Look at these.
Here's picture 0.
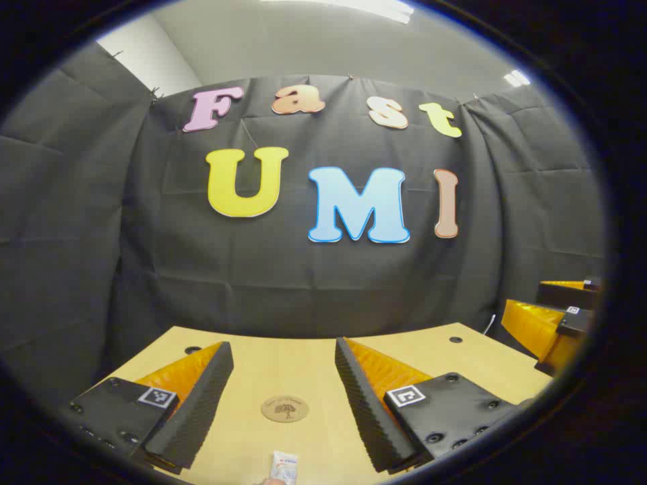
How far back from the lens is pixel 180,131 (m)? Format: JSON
{"answer_m": 0.799}
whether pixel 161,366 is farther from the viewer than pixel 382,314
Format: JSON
{"answer": false}
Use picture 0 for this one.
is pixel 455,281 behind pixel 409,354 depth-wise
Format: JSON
{"answer": true}
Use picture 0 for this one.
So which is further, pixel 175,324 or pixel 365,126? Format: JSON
{"answer": "pixel 365,126"}
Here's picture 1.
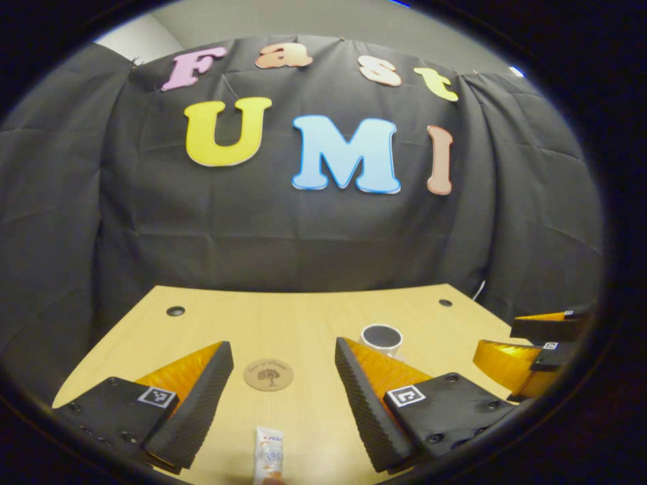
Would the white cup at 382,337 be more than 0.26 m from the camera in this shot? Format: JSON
{"answer": true}
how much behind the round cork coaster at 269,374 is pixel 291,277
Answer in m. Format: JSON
{"answer_m": 0.535}
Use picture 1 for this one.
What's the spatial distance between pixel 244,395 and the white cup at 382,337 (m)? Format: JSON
{"answer_m": 0.282}
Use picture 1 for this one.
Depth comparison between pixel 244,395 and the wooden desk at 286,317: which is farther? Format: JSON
{"answer": "wooden desk at 286,317"}
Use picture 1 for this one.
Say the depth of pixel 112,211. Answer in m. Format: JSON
{"answer_m": 0.606}
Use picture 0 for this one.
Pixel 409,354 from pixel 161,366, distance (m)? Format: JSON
{"answer_m": 0.732}
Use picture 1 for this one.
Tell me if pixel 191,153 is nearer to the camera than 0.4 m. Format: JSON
{"answer": false}
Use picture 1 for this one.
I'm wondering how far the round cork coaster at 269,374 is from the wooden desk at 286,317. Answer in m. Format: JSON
{"answer_m": 0.252}
